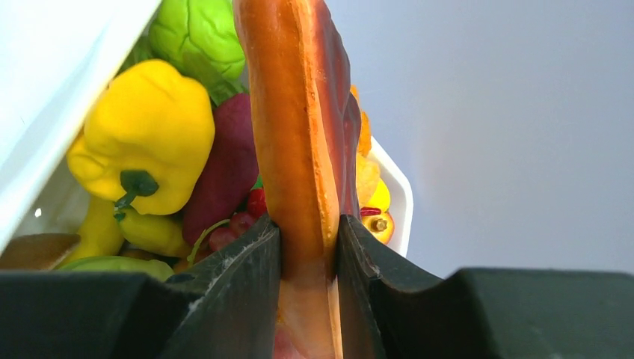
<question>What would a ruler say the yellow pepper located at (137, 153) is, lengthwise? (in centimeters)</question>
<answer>8.6 cm end to end.</answer>
